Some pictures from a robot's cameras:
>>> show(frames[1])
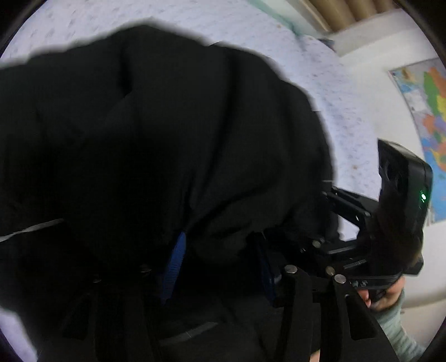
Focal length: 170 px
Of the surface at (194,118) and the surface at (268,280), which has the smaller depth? surface at (268,280)
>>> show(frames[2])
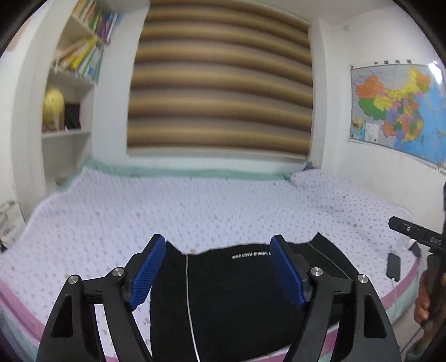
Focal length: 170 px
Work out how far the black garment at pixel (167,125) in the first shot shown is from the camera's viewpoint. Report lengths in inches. 4.7
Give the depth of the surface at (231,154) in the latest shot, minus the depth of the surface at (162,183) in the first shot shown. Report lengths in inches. 43.6
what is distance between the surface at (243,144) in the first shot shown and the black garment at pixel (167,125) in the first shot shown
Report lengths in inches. 2.5
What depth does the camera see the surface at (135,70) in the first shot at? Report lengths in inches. 4.4
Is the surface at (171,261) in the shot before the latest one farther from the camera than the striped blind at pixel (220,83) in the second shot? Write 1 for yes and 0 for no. 0
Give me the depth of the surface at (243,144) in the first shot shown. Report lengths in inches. 5.5
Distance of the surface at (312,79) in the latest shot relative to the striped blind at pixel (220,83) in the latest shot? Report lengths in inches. 29.8
